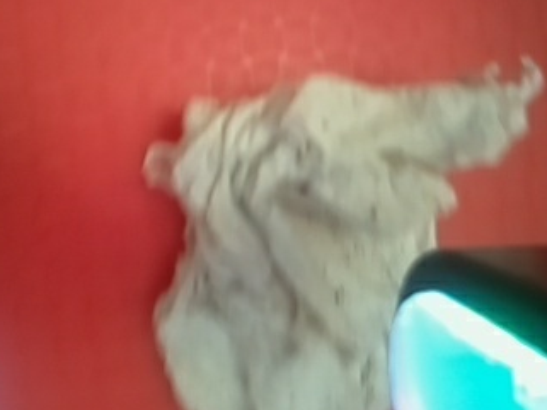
[request] Range to the surface at x=498, y=72 in millimetres? A rough figure will do. Digits only.
[reply] 135
[request] Compute the depth of the surface at x=58, y=152 in camera coordinates. (in millimetres) A rough figure will do. Digits only.
[reply] 116
[request] Determine the distance from the surface at x=152, y=293 to the surface at x=239, y=89. (in millimetres) A rough figure will do. Digits only.
[reply] 49
[request] Report the point-to-point distance between the surface at x=58, y=152 and the surface at x=498, y=72. (in millimetres) A rough figure will do. Digits only.
[reply] 103
